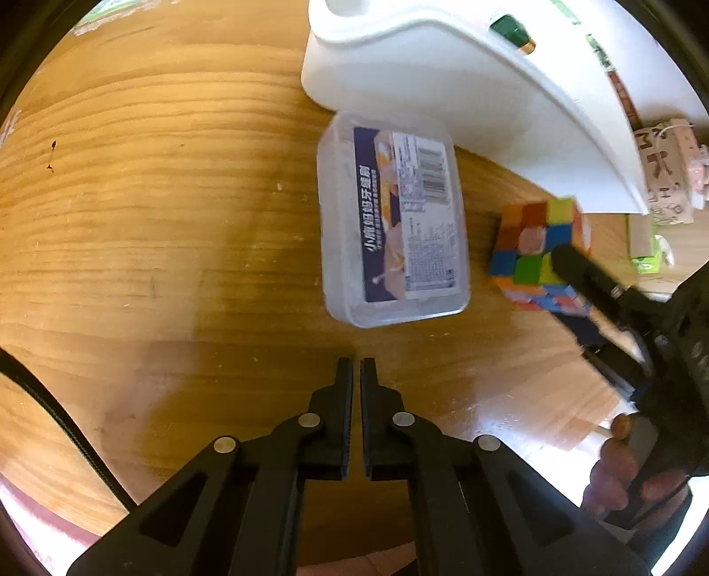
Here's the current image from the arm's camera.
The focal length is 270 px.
estimated 3D distance, point (x=290, y=251) to point (x=223, y=181):
0.055 metres.
estimated depth of point (x=570, y=390):
0.251 metres.
point (x=278, y=338) ↔ point (x=570, y=390) distance:
0.351 metres.
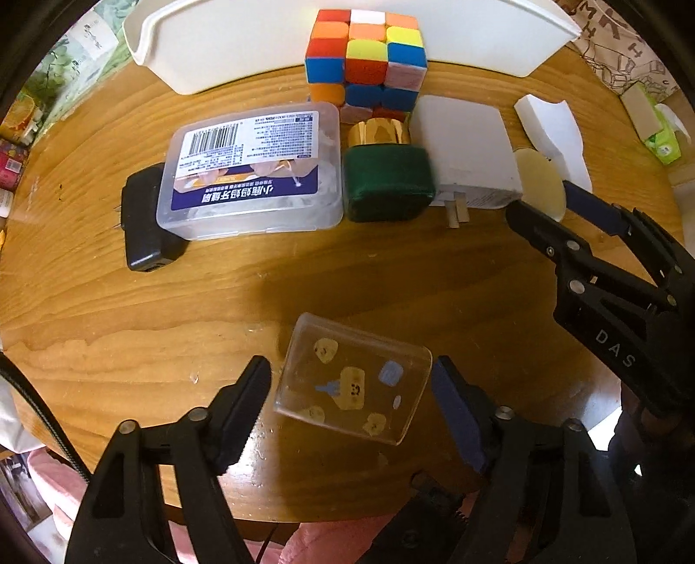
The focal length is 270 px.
estimated 3D distance, point (x=256, y=387) to point (x=473, y=110):
0.170 metres.
estimated depth of point (x=473, y=110):
0.108 metres.
point (x=531, y=391) ↔ point (x=183, y=332) distance:
0.221 metres.
